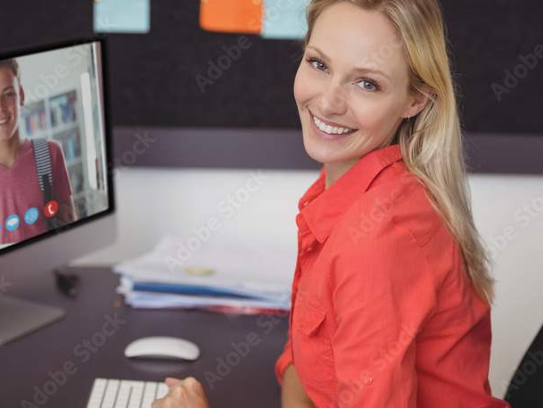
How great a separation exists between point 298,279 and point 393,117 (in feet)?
0.88

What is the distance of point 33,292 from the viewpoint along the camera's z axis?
1.43m

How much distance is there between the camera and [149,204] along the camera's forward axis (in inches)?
65.2

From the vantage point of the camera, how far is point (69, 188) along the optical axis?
51.7 inches

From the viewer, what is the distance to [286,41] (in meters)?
1.55

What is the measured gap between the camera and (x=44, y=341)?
4.10 feet

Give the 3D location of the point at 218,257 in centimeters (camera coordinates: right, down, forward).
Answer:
(-10, 11, 150)

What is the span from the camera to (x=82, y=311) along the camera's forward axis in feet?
4.46

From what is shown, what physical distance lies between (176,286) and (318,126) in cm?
50

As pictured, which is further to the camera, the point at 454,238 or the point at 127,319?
the point at 127,319

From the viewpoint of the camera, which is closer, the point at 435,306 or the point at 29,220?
the point at 435,306

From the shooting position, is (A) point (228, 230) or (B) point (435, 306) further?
(A) point (228, 230)

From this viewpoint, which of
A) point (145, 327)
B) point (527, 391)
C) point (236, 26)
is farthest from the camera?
point (236, 26)

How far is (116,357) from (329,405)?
0.39m

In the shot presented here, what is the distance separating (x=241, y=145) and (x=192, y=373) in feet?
1.87

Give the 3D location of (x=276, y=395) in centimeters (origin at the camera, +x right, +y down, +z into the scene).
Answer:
(1, 28, 111)

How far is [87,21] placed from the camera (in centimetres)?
156

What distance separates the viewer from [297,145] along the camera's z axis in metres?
1.58

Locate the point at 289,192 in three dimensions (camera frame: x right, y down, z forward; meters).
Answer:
(0.04, -0.02, 1.63)

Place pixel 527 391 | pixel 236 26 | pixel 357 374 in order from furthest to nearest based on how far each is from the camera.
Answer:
pixel 236 26
pixel 527 391
pixel 357 374

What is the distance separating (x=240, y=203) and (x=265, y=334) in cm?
42

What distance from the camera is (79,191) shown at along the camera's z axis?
1.34 m

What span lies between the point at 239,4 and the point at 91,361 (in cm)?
76
